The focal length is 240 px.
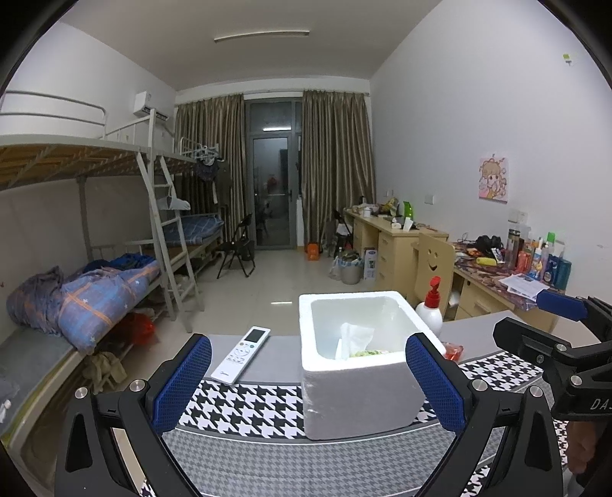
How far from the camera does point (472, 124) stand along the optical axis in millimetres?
1226

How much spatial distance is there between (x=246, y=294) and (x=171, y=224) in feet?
5.703

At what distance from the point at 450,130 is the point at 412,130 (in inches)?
29.15

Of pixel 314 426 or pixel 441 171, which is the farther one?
pixel 441 171

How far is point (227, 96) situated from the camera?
9.761 ft

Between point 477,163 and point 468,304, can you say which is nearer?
point 468,304

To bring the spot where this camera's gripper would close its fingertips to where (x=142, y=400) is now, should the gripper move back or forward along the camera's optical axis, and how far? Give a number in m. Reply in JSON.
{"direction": "back", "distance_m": 0.073}

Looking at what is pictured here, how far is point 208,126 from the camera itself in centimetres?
311.7

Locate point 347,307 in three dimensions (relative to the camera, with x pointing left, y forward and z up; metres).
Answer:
(-0.065, 0.381, -0.068)

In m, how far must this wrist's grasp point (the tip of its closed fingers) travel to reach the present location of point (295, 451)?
0.264

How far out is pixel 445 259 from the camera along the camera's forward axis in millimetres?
1055

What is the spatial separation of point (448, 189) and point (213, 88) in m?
3.887

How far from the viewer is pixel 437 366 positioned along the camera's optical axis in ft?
0.261

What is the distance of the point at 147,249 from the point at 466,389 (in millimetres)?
2964

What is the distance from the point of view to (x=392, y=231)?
1845 mm

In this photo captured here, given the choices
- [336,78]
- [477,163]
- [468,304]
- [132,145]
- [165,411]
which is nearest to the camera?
[165,411]

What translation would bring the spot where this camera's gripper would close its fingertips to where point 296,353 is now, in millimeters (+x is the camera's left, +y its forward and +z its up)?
(23, 351, -151)

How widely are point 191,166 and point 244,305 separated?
1.936 meters

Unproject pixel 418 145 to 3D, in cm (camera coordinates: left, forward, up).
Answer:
(-120.4, 210.8, 131.5)

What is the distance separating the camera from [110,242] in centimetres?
194.6

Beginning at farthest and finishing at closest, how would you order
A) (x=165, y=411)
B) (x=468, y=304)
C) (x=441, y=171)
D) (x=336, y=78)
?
1. (x=336, y=78)
2. (x=441, y=171)
3. (x=468, y=304)
4. (x=165, y=411)

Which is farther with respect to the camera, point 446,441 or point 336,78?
point 336,78

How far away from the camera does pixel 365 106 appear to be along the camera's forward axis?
10.538 ft

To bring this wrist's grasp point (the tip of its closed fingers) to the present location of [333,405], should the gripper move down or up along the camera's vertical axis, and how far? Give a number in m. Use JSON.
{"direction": "down", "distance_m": 0.131}

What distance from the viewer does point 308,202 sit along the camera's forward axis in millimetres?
3648

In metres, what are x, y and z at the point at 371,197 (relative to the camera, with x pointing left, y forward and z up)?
(-1.048, 3.656, 1.127)

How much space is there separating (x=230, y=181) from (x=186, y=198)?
2.752 feet
